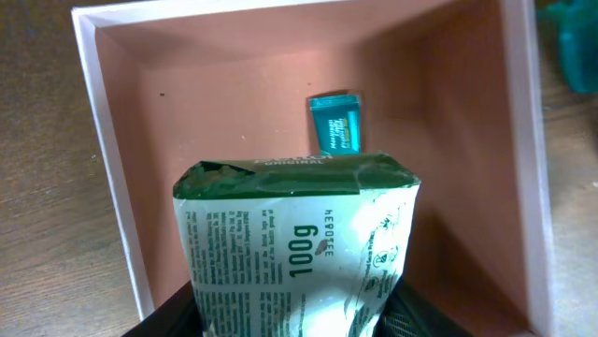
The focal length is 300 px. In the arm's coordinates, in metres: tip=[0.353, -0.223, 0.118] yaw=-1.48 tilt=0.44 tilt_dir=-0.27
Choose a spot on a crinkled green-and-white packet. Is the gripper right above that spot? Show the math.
Crinkled green-and-white packet: pixel (295, 223)
Going straight down, the gripper lands at: (296, 276)
Offset right in the image ≈ -0.006 m
Offset up in the image ≈ 0.024 m
Image right, in the arm's axes = (cos(yaw), sin(yaw)) = (cos(-1.48), sin(-1.48)) = (0.091, -0.996)
Image up, in the arm's axes = (-sin(yaw), cos(yaw)) = (0.996, 0.091)
Move = offset right × image right + offset up × image up = -0.006 × (0.091, -0.996) + 0.024 × (0.996, 0.091) = (0.023, 0.008) m
Goal = tip + move = (0.353, -0.223) + (0.023, 0.008) = (0.376, -0.215) m
Length of the move = √(0.023² + 0.008²) = 0.024 m
Lined up (within 0.02 m)? 0.024 ≥ 0.02, so no
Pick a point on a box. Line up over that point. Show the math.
Box: pixel (204, 69)
Going straight down, the gripper lands at: (296, 276)
Offset right in the image ≈ -0.045 m
Offset up in the image ≈ 0.095 m
Image right, in the arm's axes = (cos(yaw), sin(yaw)) = (cos(-1.48), sin(-1.48)) = (0.091, -0.996)
Image up, in the arm's axes = (-sin(yaw), cos(yaw)) = (0.996, 0.091)
Move = offset right × image right + offset up × image up = -0.045 × (0.091, -0.996) + 0.095 × (0.996, 0.091) = (0.091, 0.053) m
Goal = tip + move = (0.353, -0.223) + (0.091, 0.053) = (0.444, -0.170) m
Length of the move = √(0.091² + 0.053²) = 0.105 m
Already lined up (within 0.02 m)? 0.105 ≥ 0.02, so no
